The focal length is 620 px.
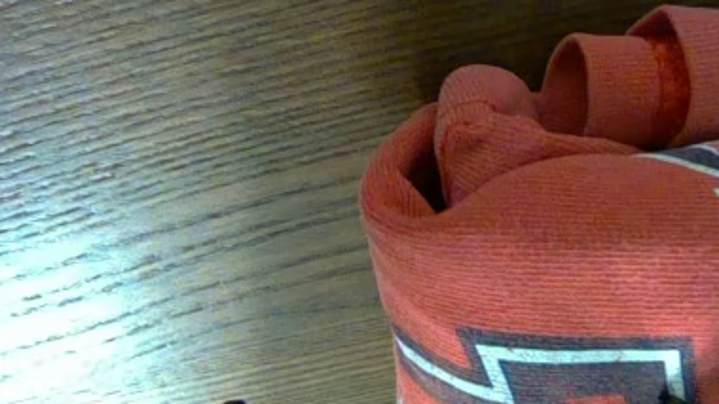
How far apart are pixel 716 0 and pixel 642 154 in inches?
1.81

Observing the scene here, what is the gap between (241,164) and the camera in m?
0.122

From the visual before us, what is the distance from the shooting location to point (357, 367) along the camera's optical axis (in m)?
0.154

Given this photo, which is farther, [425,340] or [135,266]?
[135,266]

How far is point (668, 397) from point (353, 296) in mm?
78

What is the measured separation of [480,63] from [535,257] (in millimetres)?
49

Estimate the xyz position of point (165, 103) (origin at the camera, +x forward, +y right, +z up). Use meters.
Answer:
(0.115, -0.033, 0.017)

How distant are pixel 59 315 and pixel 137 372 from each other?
0.022 metres

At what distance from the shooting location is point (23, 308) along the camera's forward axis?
0.139 m

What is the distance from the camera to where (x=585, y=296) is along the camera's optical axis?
7.4 cm

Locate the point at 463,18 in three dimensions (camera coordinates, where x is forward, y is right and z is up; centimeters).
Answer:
(10.7, 1.8, 3.2)

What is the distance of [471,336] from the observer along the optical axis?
8.0cm

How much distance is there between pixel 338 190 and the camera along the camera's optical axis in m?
0.125

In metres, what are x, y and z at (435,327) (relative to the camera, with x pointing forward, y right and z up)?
(0.082, 0.010, -0.017)

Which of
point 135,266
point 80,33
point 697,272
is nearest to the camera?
point 697,272

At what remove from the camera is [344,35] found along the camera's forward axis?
10.8cm

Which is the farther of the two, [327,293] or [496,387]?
[327,293]

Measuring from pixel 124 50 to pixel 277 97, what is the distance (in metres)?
0.026

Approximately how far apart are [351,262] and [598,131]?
0.065 metres

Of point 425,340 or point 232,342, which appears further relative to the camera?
point 232,342

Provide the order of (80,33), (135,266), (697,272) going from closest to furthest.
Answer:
1. (697,272)
2. (80,33)
3. (135,266)

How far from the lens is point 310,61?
0.111 meters

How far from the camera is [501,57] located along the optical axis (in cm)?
11.1
